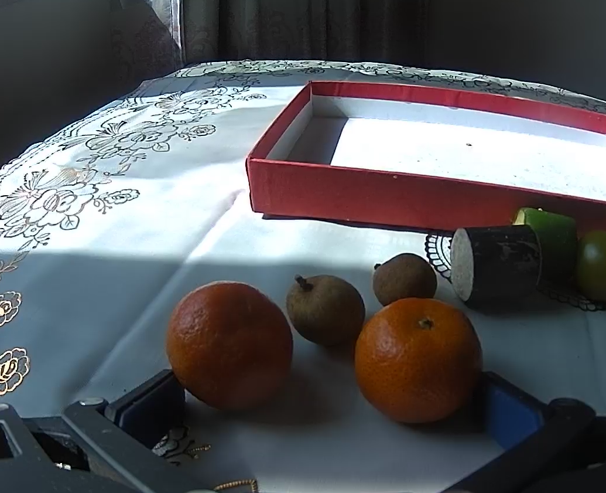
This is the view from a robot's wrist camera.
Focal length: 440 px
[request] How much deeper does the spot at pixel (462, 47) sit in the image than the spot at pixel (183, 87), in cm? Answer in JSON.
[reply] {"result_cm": 64}
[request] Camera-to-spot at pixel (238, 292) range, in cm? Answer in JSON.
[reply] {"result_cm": 14}
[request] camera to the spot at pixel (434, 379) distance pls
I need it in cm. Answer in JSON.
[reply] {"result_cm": 12}
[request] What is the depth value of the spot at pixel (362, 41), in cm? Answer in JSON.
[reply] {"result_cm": 107}
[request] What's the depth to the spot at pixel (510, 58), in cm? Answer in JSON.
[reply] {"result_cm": 110}
